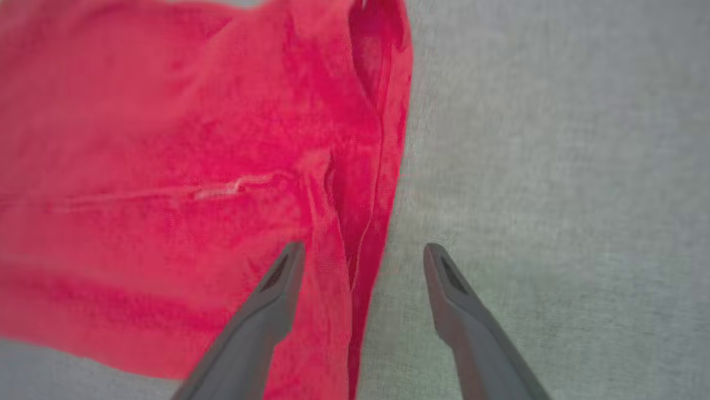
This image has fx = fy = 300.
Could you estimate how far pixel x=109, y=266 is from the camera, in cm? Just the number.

16.5

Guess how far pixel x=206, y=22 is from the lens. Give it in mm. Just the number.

175

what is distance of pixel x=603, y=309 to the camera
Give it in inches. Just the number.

5.1

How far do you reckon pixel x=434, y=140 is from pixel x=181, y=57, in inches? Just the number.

6.0

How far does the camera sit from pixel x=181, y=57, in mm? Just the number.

174

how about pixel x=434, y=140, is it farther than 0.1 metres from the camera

Yes.

